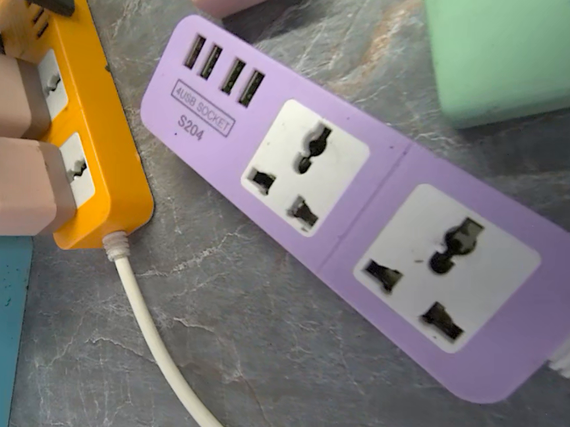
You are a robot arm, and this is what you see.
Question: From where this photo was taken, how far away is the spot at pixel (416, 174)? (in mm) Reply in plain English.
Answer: 148 millimeters or so.

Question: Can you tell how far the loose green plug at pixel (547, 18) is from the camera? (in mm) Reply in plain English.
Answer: Somewhere near 142 millimeters.

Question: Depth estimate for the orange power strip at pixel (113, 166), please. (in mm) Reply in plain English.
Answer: Looks like 204 millimeters.

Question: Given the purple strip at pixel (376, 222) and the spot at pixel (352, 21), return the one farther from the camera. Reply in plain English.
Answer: The spot at pixel (352, 21) is farther.

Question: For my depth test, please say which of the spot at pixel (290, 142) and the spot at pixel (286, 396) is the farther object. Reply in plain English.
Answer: My answer is the spot at pixel (286, 396).

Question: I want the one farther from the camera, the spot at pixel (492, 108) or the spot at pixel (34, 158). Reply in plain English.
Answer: The spot at pixel (34, 158) is the farther one.

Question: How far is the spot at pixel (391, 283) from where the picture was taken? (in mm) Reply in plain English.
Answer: 150 millimeters or so.

